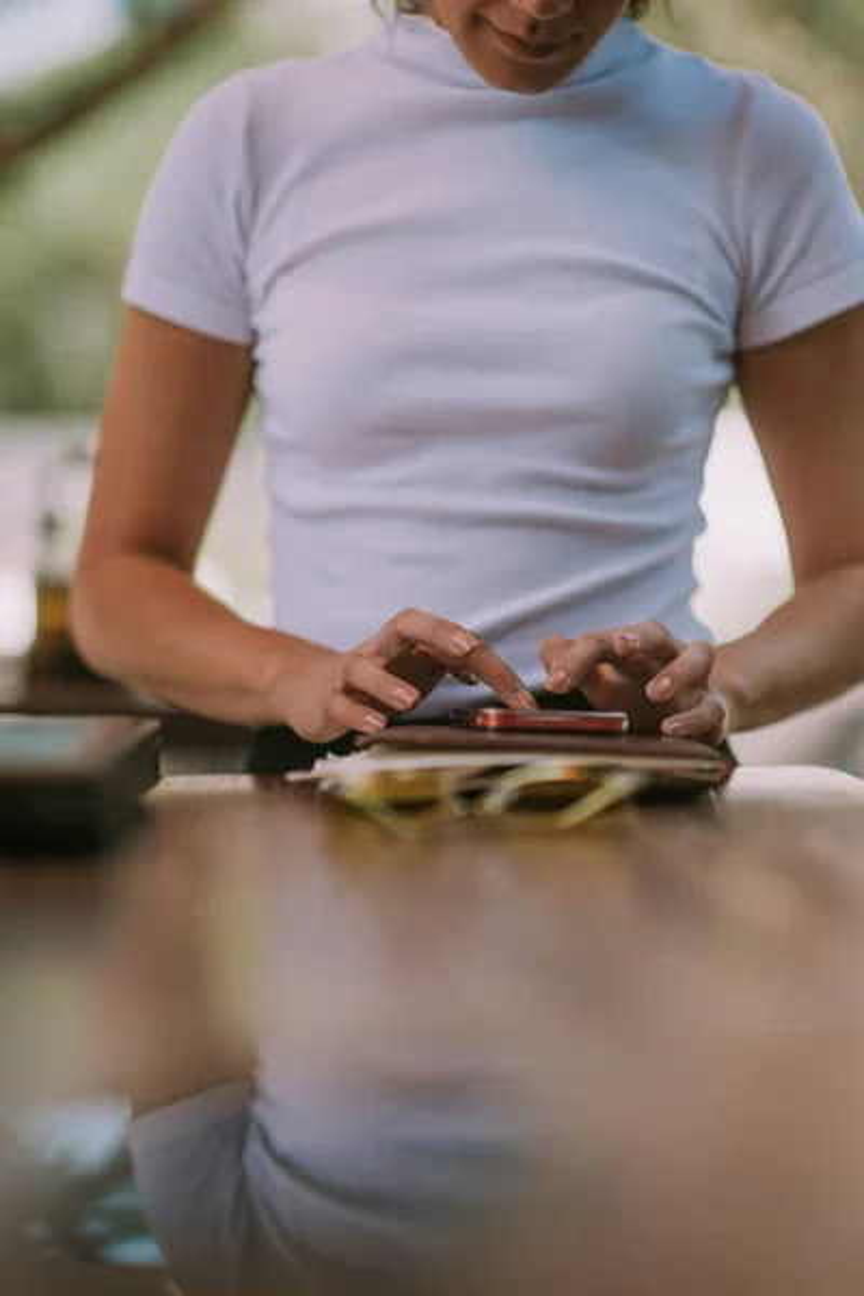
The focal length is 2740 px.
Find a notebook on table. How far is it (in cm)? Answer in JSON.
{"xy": [515, 772], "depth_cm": 156.6}
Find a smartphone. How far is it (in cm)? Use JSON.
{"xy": [543, 720], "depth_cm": 162.2}
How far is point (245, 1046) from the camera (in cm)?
117.4
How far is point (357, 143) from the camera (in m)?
2.081
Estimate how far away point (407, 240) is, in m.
2.059
